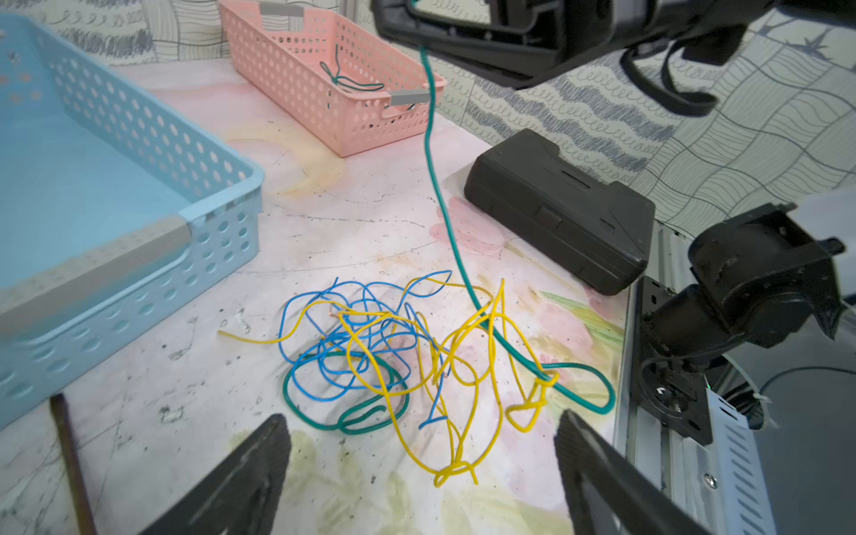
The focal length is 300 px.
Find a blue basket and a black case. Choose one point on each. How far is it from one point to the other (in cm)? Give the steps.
Blue basket: pixel (132, 199), depth ≈ 26.7 cm
Black case: pixel (586, 221), depth ≈ 35.1 cm
Gap across the image ≈ 45.0 cm
Depth gap = 35.1 - 26.7 = 8.4 cm
Total distance = sqrt(gap across the image^2 + depth gap^2) = sqrt(45.0^2 + 8.4^2) = 45.8 cm
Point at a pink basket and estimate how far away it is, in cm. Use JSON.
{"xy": [358, 121], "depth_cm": 38.0}
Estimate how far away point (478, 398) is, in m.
0.242
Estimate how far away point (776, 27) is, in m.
0.385
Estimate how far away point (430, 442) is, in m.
0.212
